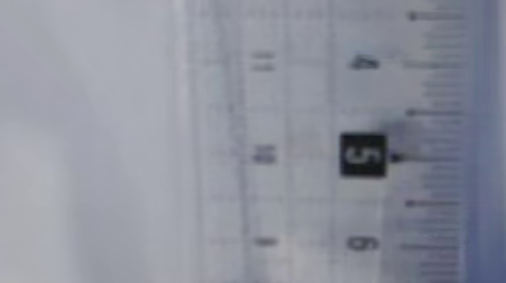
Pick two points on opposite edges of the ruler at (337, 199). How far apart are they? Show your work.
Physical size ≈ 3.2 cm
Edges: (191, 199), (470, 199)
Size in pixels = 470 - 191 = 279 px
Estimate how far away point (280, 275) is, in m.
0.113
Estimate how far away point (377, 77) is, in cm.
10.4
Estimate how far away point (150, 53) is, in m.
0.109
